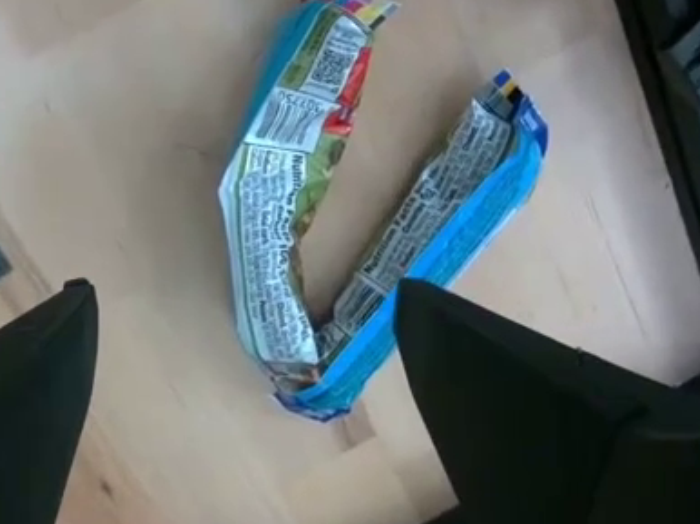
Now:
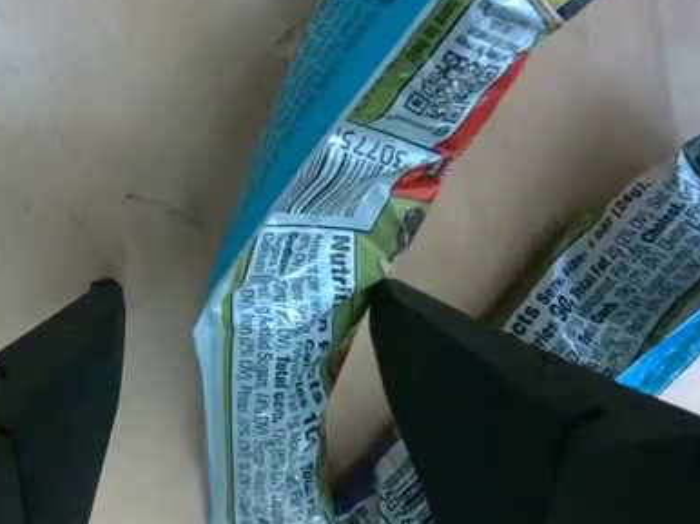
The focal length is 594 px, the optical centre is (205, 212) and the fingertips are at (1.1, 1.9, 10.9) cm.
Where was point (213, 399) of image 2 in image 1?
[231, 232]
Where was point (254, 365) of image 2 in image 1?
[251, 216]
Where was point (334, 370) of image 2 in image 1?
[300, 231]
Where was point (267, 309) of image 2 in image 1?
[257, 189]
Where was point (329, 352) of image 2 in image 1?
[294, 218]
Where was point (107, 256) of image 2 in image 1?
[170, 177]
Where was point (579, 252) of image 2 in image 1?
[437, 164]
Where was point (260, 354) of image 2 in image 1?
[253, 210]
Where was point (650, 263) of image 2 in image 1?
[468, 163]
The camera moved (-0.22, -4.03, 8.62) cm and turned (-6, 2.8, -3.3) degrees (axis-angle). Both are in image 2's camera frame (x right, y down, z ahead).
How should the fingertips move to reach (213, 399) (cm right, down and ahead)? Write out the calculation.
In image 1: (231, 232)
Lens distortion: small
With the camera's turn undone = (231, 232) rotated by (6, -2.8, 3.3) degrees = (203, 170)
Shift in y = 170 - 399 = -229 px
Pixels from centre = 170 - 212 = -42 px
Depth = (focal length * move down - pixels from centre * move ahead) / shift = (594 * (-4.03) - (-42) * 8.62) / (-229) = (-2393.82 - (-362.04)) / (-229) = -2031.78 / (-229) = 8.9 cm
Right of the camera = (x - centre x) * depth / focal length = (213 - 205) * 8.9 / 594 = 0.1 cm
Down from the camera = (y - centre y) * depth / focal length = (399 - 212) * 8.9 / 594 = 2.8 cm
From the fingertips = (right, down, depth) - fingertips = (0.1, 2.8, 8.9) - (1.1, 1.9, 10.9) = (-1.0, 0.9, -2.0) cm
Is that point where the fingertips would close? yes
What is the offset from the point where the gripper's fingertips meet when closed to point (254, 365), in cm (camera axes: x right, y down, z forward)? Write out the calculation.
In image 1: (251, 216)
Lens distortion: small
With the camera's turn undone = (251, 216) rotated by (6, -2.8, 3.3) degrees = (224, 156)
Shift in y = 156 - 365 = -209 px
Pixels from centre = 156 - 212 = -56 px
Depth = (focal length * move down - pixels from centre * move ahead) / shift = (594 * (-4.03) - (-56) * 8.62) / (-209) = (-2393.82 - (-482.72)) / (-209) = -1911.1 / (-209) = 9.1 cm
Right of the camera = (x - centre x) * depth / focal length = (254 - 205) * 9.1 / 594 = 0.8 cm
Down from the camera = (y - centre y) * depth / focal length = (365 - 212) * 9.1 / 594 = 2.3 cm
From the fingertips = (right, down, depth) - fingertips = (0.8, 2.3, 9.1) - (1.1, 1.9, 10.9) = (-0.3, 0.4, -1.8) cm
Is that point where the fingertips would close? yes
